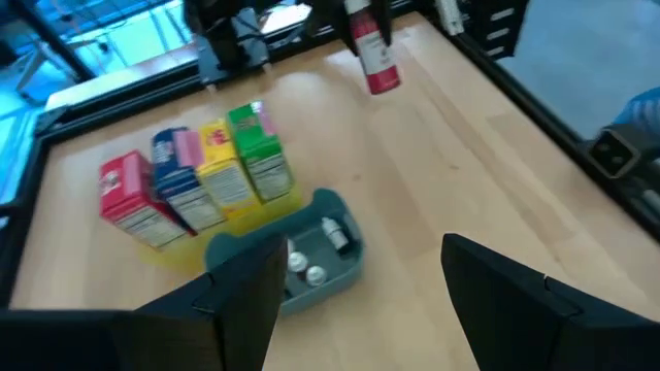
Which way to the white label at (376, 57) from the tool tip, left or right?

Right!

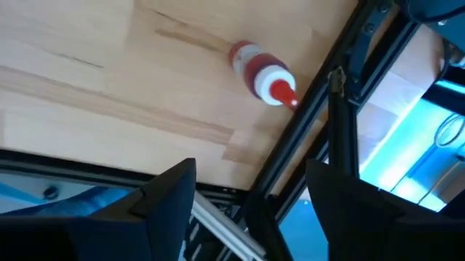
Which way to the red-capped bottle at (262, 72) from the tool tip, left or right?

Right!

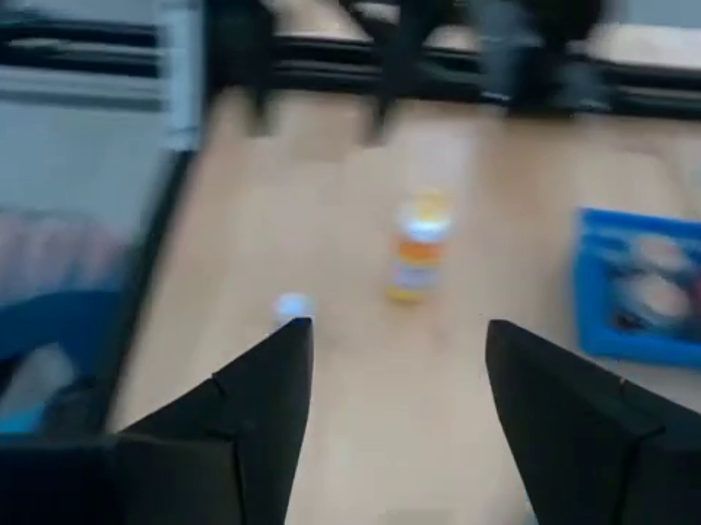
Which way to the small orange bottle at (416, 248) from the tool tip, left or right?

Right!

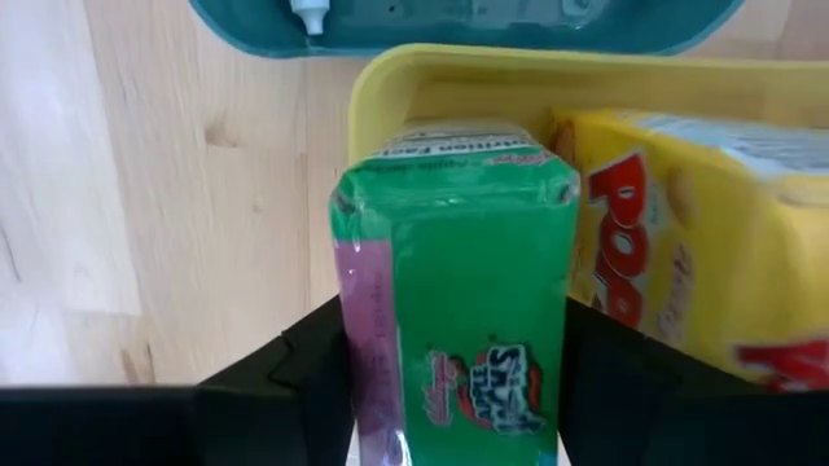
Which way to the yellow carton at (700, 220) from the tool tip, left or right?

Right!

